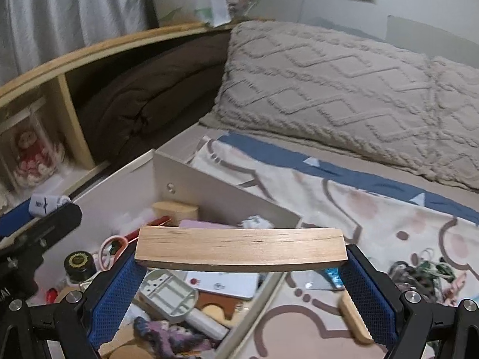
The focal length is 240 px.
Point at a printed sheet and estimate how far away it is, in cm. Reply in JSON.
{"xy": [376, 223], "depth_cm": 36.6}
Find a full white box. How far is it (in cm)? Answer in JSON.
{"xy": [225, 188], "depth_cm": 31.4}
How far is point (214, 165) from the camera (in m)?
0.50
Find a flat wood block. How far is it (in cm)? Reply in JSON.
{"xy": [241, 249], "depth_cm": 10.1}
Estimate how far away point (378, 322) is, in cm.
6.5
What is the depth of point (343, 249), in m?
0.10
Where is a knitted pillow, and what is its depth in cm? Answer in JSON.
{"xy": [376, 99], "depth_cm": 52.8}
